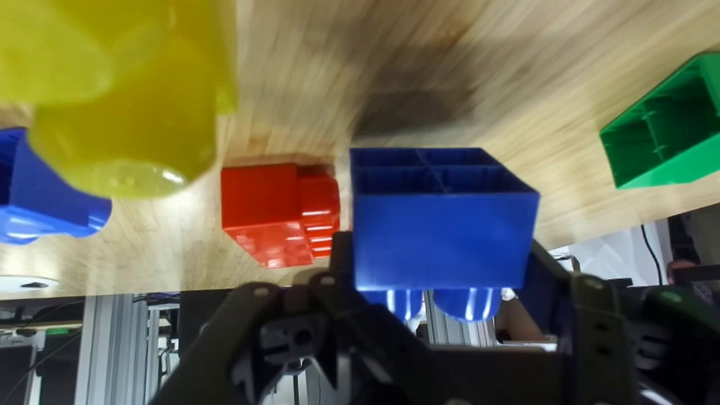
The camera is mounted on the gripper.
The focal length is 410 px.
* **depth of the surface at 129,349:** 0.641 metres.
* **depth of the block at 441,242:** 0.142 metres.
* **depth of the surface at 481,173:** 0.154 metres.
* **depth of the surface at 294,308:** 0.116 metres.
